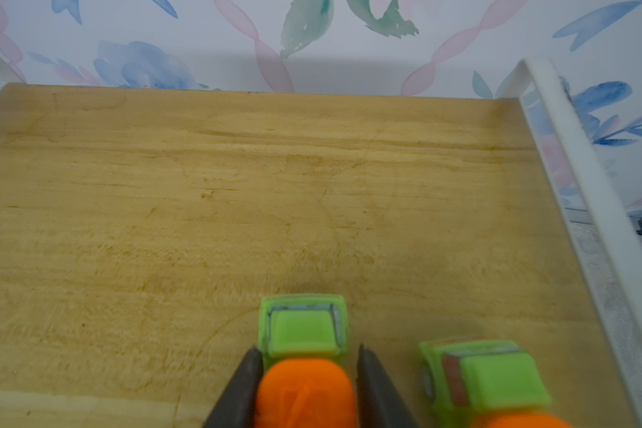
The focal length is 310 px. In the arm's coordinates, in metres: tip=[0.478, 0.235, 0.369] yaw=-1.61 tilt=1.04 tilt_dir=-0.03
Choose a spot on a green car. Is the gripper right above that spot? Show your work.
Green car: at (303, 321)
Spot straight below the gripper: (305, 366)
Error right in the picture ≈ 0.000 m
Error up in the picture ≈ 0.009 m
Picture right, in the arm's axes = (cos(yaw), sin(yaw)) = (cos(-1.61), sin(-1.61)) = (-0.039, -0.999)
Picture up, in the arm's axes = (-sin(yaw), cos(yaw)) = (0.999, -0.039)
Move = error right × picture right + error up × picture up = 0.000 × (-0.039, -0.999) + 0.009 × (0.999, -0.039) = (0.009, 0.000) m
Goal = tip + move = (0.478, 0.235) + (0.009, 0.000) = (0.487, 0.235) m
Distance to move = √(0.009² + 0.000²) = 0.009 m
Lined up (within 0.02 m)? 0.009 < 0.02, so yes
